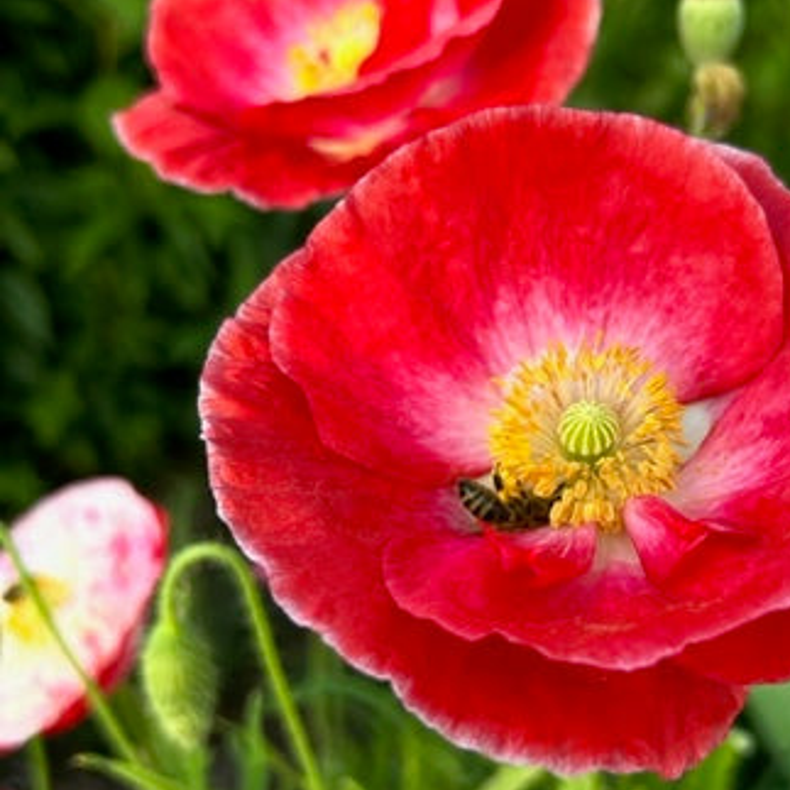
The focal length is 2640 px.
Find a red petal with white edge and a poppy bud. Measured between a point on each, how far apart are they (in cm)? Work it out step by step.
Red petal with white edge: at (372, 632), depth: about 25.9 cm
Poppy bud: at (179, 681), depth: about 29.7 cm
Difference in the image plane: about 2.6 cm
Depth difference = 29.7 - 25.9 = 3.8 cm
Total distance = sqrt(difference in the image plane^2 + depth difference^2) = sqrt(2.6^2 + 3.8^2) = 4.6 cm
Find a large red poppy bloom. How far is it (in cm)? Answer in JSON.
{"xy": [578, 431], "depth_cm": 28.1}
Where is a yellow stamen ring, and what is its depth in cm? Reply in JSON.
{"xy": [585, 434], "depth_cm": 28.1}
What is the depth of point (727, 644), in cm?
26.1
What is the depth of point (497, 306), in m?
0.291
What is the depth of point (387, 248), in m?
0.278
